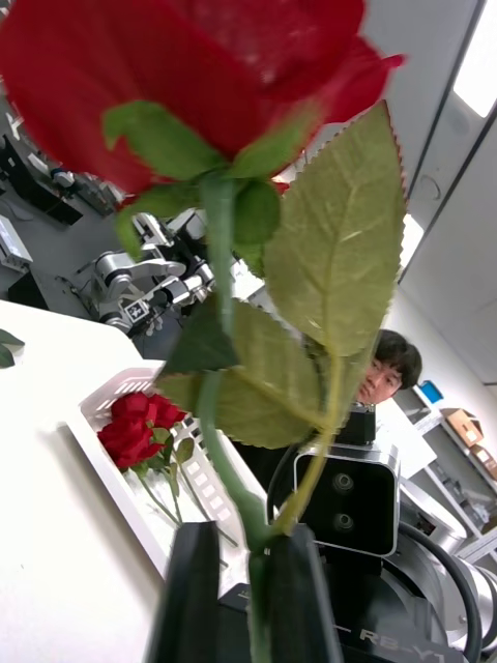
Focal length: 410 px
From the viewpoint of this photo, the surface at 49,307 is 209.4 centimetres away.
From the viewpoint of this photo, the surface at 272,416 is 11.7 centimetres away.
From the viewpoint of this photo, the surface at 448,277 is 436.9 centimetres away.
